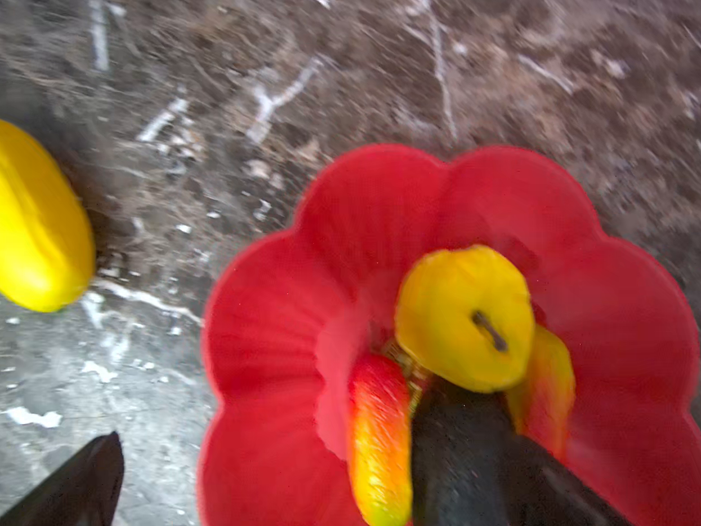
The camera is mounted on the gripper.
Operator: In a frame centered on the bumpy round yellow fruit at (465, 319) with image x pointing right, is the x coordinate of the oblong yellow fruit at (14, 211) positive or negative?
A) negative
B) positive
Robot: A
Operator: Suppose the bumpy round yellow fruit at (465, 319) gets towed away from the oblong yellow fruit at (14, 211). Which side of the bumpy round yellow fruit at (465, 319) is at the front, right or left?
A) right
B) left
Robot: A
